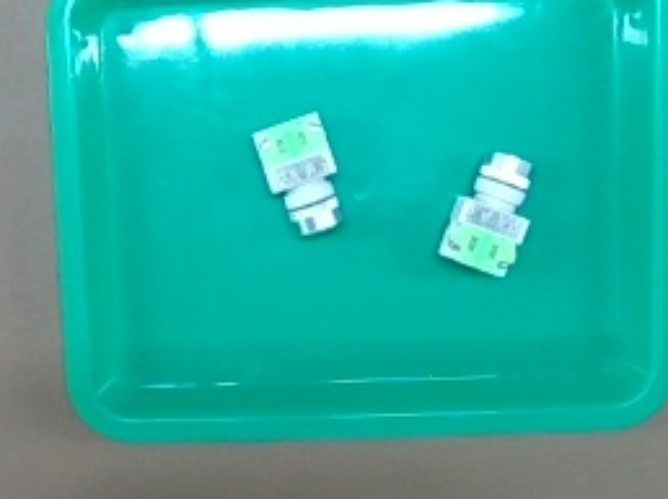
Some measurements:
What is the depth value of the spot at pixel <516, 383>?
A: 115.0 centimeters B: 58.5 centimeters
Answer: B: 58.5 centimeters
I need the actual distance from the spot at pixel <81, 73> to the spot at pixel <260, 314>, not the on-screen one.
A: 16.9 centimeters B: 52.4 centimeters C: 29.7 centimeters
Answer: A: 16.9 centimeters
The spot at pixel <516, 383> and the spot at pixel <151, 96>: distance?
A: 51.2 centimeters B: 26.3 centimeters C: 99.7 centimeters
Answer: B: 26.3 centimeters
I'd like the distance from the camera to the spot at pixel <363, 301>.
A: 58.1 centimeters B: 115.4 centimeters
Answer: A: 58.1 centimeters
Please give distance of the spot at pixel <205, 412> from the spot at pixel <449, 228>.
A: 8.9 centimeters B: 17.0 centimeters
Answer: B: 17.0 centimeters
